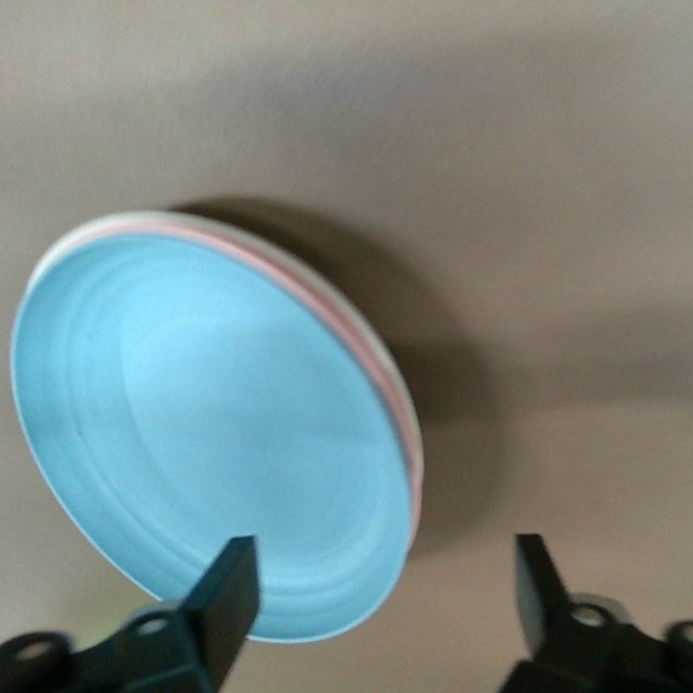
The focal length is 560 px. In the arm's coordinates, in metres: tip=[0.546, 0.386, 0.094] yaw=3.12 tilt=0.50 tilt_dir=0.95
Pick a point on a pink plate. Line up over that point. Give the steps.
Pink plate: at (396, 397)
Going straight down, the gripper lands at: (460, 384)
Offset right in the picture ≈ -0.016 m
Offset up in the picture ≈ 0.015 m, ignoring height (the point only appears below the landing spot because of the viewpoint)
Picture right, in the arm's axes = (cos(yaw), sin(yaw)) = (cos(3.12), sin(3.12)) = (-1.000, 0.022)
Picture up, in the arm's axes = (-sin(yaw), cos(yaw)) = (-0.022, -1.000)
Move = offset right × picture right + offset up × picture up = -0.016 × (-1.000, 0.022) + 0.015 × (-0.022, -1.000) = (0.016, -0.015) m
New position = tip + move = (0.546, 0.386) + (0.016, -0.015) = (0.562, 0.371) m
Distance to move = √(0.016² + (-0.015)²) = 0.022 m
Lined up to begin with (within 0.02 m)? 0.022 ≥ 0.02, so no
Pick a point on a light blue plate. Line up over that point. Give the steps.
Light blue plate: at (207, 448)
Going straight down, the gripper lands at: (460, 384)
Offset right in the picture ≈ -0.116 m
Offset up in the picture ≈ -0.040 m
Picture right, in the arm's axes = (cos(yaw), sin(yaw)) = (cos(3.12), sin(3.12)) = (-1.000, 0.022)
Picture up, in the arm's axes = (-sin(yaw), cos(yaw)) = (-0.022, -1.000)
Move = offset right × picture right + offset up × picture up = -0.116 × (-1.000, 0.022) + (-0.040) × (-0.022, -1.000) = (0.117, 0.037) m
New position = tip + move = (0.546, 0.386) + (0.117, 0.037) = (0.663, 0.423) m
Distance to move = √(0.117² + 0.037²) = 0.123 m
Lined up to begin with (within 0.02 m)? 0.123 ≥ 0.02, so no
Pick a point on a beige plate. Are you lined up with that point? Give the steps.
Beige plate: at (97, 233)
Going straight down, the gripper lands at: (460, 384)
Offset right in the picture ≈ -0.129 m
Offset up in the picture ≈ 0.069 m
Picture right, in the arm's axes = (cos(yaw), sin(yaw)) = (cos(3.12), sin(3.12)) = (-1.000, 0.022)
Picture up, in the arm's axes = (-sin(yaw), cos(yaw)) = (-0.022, -1.000)
Move = offset right × picture right + offset up × picture up = -0.129 × (-1.000, 0.022) + 0.069 × (-0.022, -1.000) = (0.127, -0.072) m
New position = tip + move = (0.546, 0.386) + (0.127, -0.072) = (0.673, 0.314) m
Distance to move = √(0.127² + (-0.072)²) = 0.146 m
Lined up (within 0.02 m)? 0.146 ≥ 0.02, so no
